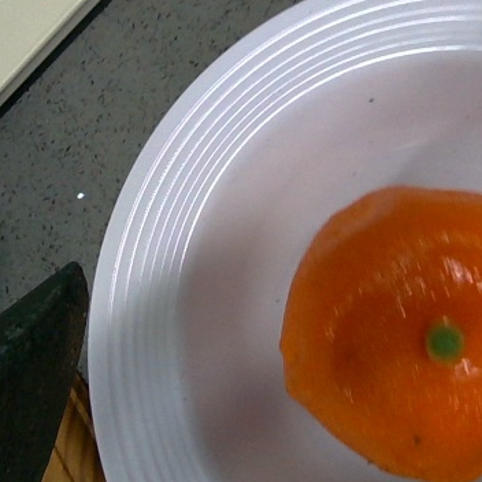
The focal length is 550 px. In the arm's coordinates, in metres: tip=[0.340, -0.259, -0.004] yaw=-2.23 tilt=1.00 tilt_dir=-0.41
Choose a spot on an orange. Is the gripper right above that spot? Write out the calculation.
Orange: pixel (422, 333)
Where the gripper would land: (335, 304)
Offset right in the image ≈ 0.018 m
Offset up in the image ≈ -0.007 m
Image right, in the arm's axes = (cos(yaw), sin(yaw)) = (cos(-2.23), sin(-2.23)) = (-0.612, -0.790)
Image up, in the arm's axes = (-sin(yaw), cos(yaw)) = (0.790, -0.612)
Move = offset right × image right + offset up × image up = 0.018 × (-0.612, -0.790) + (-0.007) × (0.790, -0.612) = (-0.017, -0.010) m
Goal = tip + move = (0.340, -0.259) + (-0.017, -0.010) = (0.323, -0.269) m
Distance to move = √((-0.017)² + (-0.010)²) = 0.01972 m
Lined up (within 0.02 m)? 0.01972 < 0.02, so yes
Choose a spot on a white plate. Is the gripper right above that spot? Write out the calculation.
White plate: pixel (165, 260)
Where the gripper would land: (335, 304)
Offset right in the image ≈ -0.066 m
Offset up in the image ≈ 0.027 m
Image right, in the arm's axes = (cos(yaw), sin(yaw)) = (cos(-2.23), sin(-2.23)) = (-0.612, -0.790)
Image up, in the arm's axes = (-sin(yaw), cos(yaw)) = (0.790, -0.612)
Move = offset right × image right + offset up × image up = -0.066 × (-0.612, -0.790) + 0.027 × (0.790, -0.612) = (0.062, 0.036) m
Goal = tip + move = (0.340, -0.259) + (0.062, 0.036) = (0.402, -0.223) m
Distance to move = √(0.062² + 0.036²) = 0.072 m
Lined up (within 0.02 m)? 0.072 ≥ 0.02, so no
